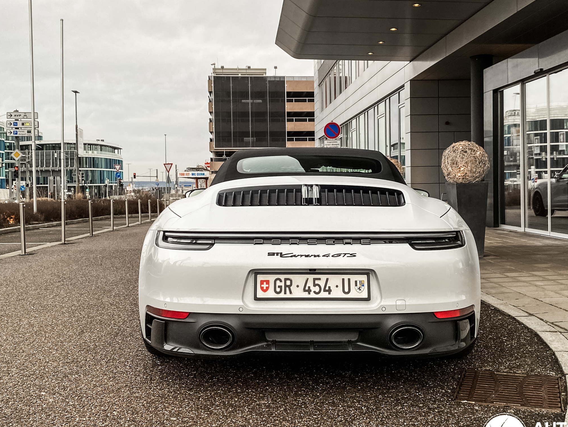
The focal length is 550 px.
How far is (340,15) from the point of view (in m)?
12.5

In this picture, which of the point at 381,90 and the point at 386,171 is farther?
the point at 381,90

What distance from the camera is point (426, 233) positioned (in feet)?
8.68

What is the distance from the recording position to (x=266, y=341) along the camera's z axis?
2603 millimetres

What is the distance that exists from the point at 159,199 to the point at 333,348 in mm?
33673

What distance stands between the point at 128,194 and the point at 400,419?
54917mm

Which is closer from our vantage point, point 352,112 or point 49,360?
point 49,360

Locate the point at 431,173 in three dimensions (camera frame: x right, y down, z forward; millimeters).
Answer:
(5154, -1401, 19131)

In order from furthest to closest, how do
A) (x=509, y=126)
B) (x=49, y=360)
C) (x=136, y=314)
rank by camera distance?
(x=509, y=126) > (x=136, y=314) > (x=49, y=360)

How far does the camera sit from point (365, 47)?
1591cm

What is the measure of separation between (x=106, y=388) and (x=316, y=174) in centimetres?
176

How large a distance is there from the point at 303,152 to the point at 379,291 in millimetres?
1816

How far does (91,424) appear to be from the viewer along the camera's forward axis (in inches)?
98.8

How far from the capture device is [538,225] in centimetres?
1211

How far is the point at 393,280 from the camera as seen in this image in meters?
2.56

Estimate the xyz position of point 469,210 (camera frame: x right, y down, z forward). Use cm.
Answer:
(271, -5, 801)

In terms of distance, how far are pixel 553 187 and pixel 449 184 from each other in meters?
4.44

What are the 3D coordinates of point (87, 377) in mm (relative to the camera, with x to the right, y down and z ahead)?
(-1100, 913, 3148)

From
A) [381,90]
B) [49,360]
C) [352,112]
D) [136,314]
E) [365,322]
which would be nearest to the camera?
[365,322]

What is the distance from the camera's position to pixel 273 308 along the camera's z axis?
8.36ft

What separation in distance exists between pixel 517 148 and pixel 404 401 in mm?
11730

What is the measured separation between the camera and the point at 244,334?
2.56 m

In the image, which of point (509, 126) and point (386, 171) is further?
point (509, 126)
